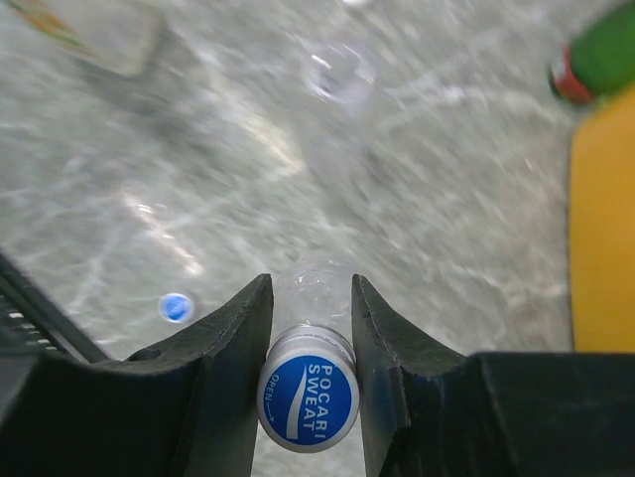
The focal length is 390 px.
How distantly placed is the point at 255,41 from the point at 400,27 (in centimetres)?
14.8

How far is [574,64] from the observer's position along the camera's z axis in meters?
0.346

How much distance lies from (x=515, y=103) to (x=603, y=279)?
0.616 ft

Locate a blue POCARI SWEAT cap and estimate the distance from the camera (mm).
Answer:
(308, 390), 105 mm

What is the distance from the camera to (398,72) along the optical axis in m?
0.393

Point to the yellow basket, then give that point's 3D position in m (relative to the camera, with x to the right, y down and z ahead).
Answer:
[600, 258], at (0.233, 0.019, 0.327)

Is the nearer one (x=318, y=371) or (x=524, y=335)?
(x=318, y=371)

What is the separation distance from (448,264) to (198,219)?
255 millimetres

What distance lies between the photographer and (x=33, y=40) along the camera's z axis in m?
0.396

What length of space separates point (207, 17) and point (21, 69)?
198 mm

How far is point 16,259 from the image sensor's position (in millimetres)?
392

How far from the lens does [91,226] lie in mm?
392

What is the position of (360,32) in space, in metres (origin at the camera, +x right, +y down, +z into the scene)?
(0.036, -0.207, 0.394)

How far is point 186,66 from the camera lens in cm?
39.4

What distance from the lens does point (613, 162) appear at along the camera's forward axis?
1.016ft

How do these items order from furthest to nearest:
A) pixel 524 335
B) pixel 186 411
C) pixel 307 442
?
pixel 524 335
pixel 307 442
pixel 186 411

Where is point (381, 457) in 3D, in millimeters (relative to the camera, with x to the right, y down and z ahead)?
(11, 42, 74)

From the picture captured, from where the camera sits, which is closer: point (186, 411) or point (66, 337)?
point (186, 411)

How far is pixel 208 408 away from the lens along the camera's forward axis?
7.1 centimetres
